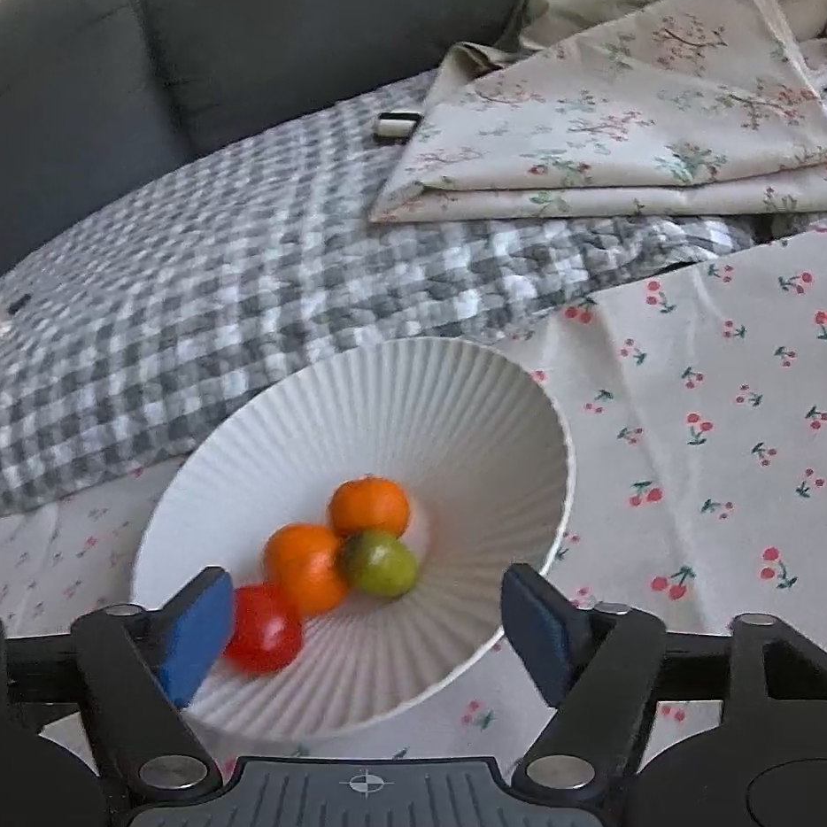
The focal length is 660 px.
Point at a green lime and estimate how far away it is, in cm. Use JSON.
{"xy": [374, 560], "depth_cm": 26.0}
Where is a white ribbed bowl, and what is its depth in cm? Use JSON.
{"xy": [444, 417], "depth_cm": 31.6}
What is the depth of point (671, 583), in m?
0.23
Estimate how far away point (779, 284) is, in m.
0.28
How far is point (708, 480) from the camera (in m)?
0.25
